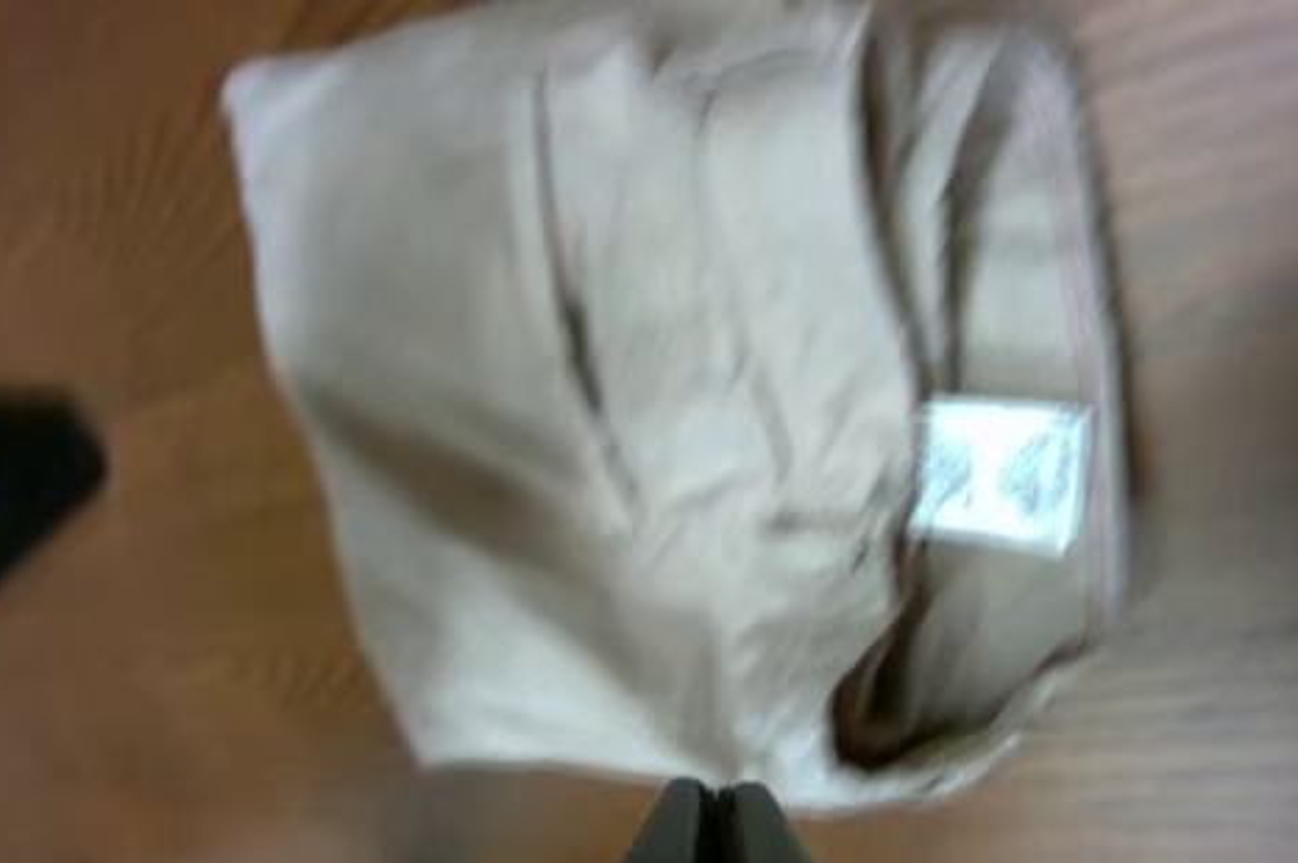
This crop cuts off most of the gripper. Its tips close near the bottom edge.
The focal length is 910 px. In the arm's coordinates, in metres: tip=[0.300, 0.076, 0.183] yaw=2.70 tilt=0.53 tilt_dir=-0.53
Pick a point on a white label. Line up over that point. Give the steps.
White label: at (1004, 446)
Where the gripper would land: (1048, 422)
Gap right in the image ≈ -0.010 m
Gap up in the image ≈ -0.008 m
Image right, in the arm's axes = (cos(yaw), sin(yaw)) = (cos(2.70), sin(2.70)) = (-0.904, 0.427)
Image up, in the arm's axes = (-sin(yaw), cos(yaw)) = (-0.427, -0.904)
Move = gap right * image right + gap up * image up = -0.010 * (-0.904, 0.427) + (-0.008) * (-0.427, -0.904) = (0.012, 0.003) m
Target = tip + move = (0.300, 0.076) + (0.012, 0.003) = (0.312, 0.079) m
Distance to move = sqrt(0.012^2 + 0.003^2) = 0.012 m
Lined up already (within 0.02 m)? 0.012 < 0.02, so yes
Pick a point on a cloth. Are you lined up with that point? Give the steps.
Cloth: at (661, 232)
Where the gripper would land: (1048, 422)
Gap right in the image ≈ -0.113 m
Gap up in the image ≈ 0.042 m
Image right, in the arm's axes = (cos(yaw), sin(yaw)) = (cos(2.70), sin(2.70)) = (-0.904, 0.427)
Image up, in the arm's axes = (-sin(yaw), cos(yaw)) = (-0.427, -0.904)
Move = gap right * image right + gap up * image up = -0.113 * (-0.904, 0.427) + 0.042 * (-0.427, -0.904) = (0.084, -0.086) m
Target = tip + move = (0.300, 0.076) + (0.084, -0.086) = (0.384, -0.010) m
Distance to move = sqrt(0.084^2 + (-0.086)^2) = 0.120 m
Lined up (within 0.02 m)? 0.120 >= 0.02, so no
